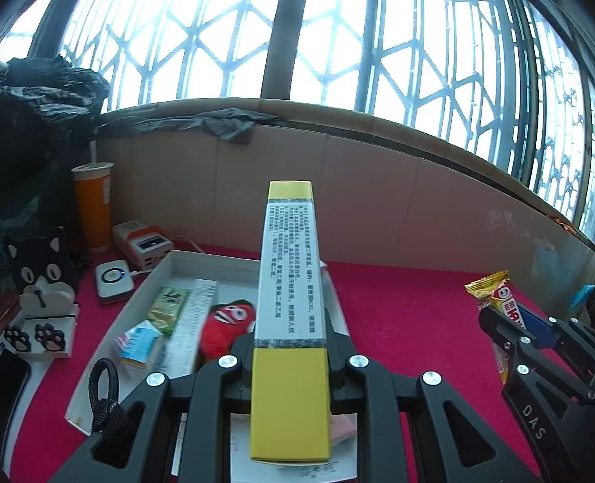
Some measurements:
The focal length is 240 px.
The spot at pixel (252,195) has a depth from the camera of 440 mm.
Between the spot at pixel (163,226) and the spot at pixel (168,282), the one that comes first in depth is the spot at pixel (168,282).
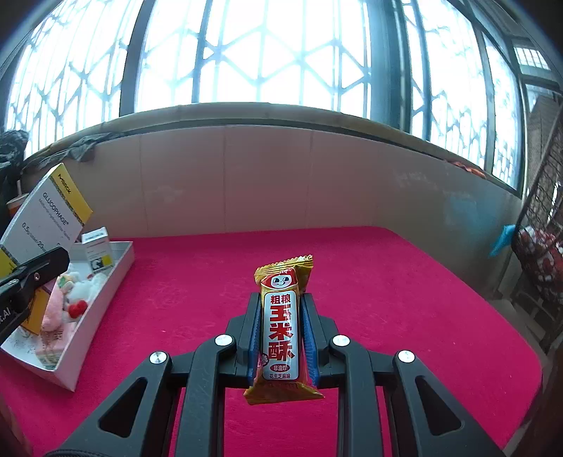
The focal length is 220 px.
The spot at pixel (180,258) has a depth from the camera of 386 mm.
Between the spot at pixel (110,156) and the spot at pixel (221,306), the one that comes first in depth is the spot at pixel (221,306).
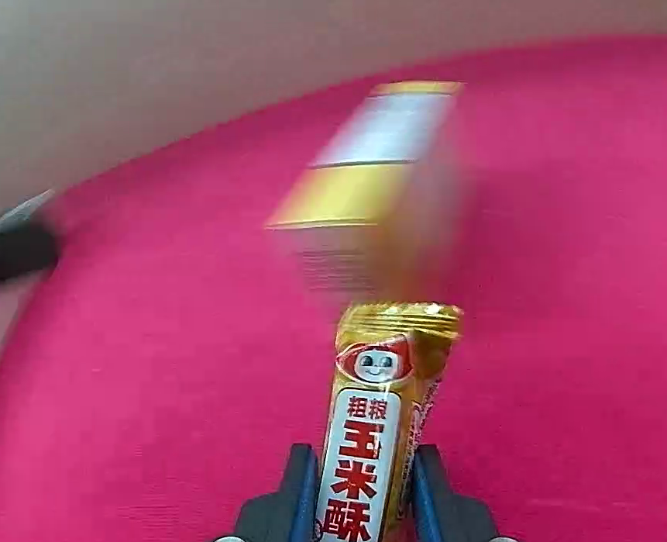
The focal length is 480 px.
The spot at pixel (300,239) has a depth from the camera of 155 mm.
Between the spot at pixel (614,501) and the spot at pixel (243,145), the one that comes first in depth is the spot at pixel (614,501).
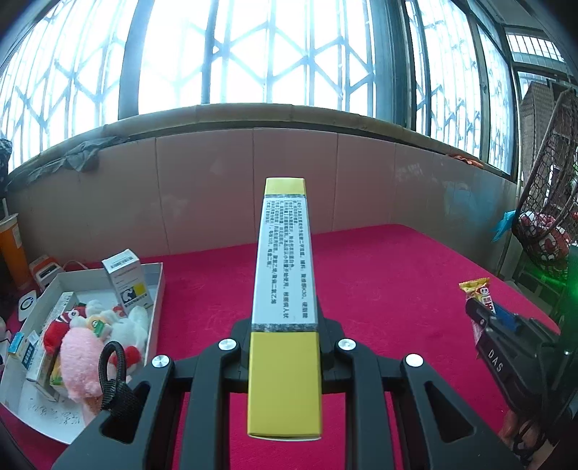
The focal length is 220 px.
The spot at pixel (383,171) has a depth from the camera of 540 mm.
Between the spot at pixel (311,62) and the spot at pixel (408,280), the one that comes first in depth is the spot at pixel (408,280).
